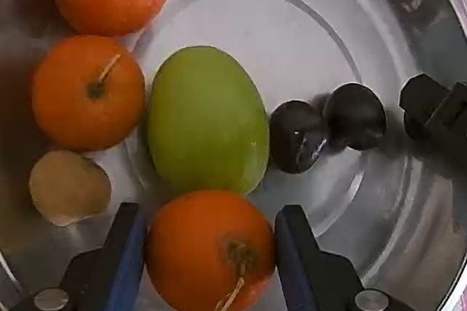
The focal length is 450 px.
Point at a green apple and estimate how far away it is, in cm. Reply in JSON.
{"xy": [207, 115], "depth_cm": 13.5}
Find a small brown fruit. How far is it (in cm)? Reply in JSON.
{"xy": [69, 188], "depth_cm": 12.6}
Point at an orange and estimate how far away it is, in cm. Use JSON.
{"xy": [211, 244], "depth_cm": 10.8}
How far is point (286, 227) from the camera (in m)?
0.104
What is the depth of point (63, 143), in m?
0.134
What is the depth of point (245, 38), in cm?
18.8
